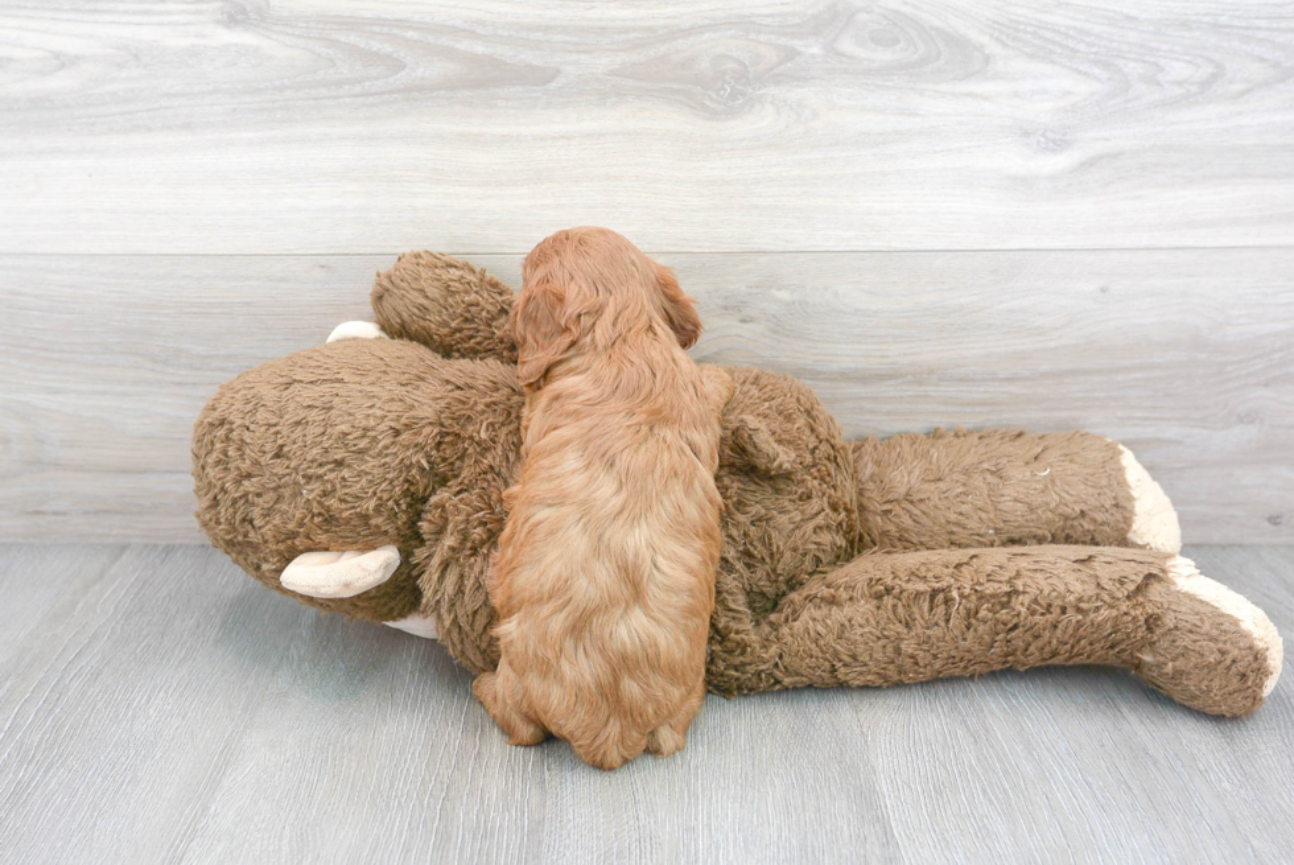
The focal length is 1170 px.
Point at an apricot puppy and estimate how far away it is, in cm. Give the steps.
Pixel: (608, 506)
Opposite edges: (604, 767), (612, 233)
Size in the image = sqrt((612 - 604)^2 + (767 - 233)^2) = 534 px
Physical size ≈ 27.3 cm
Depth = focal length * physical size / size in the image = 1170 * 27.3 / 534 = 59.8 cm
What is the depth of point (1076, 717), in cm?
65.6
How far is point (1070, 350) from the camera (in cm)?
77.7
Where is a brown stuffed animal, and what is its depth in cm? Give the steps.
Pixel: (787, 522)
Opposite edges: (201, 427), (1270, 625)
Size in the image = sqrt((1270 - 201)^2 + (625 - 427)^2) = 1087 px
Physical size ≈ 61.1 cm
Depth = focal length * physical size / size in the image = 1170 * 61.1 / 1087 = 65.8 cm
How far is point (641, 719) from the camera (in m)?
0.597
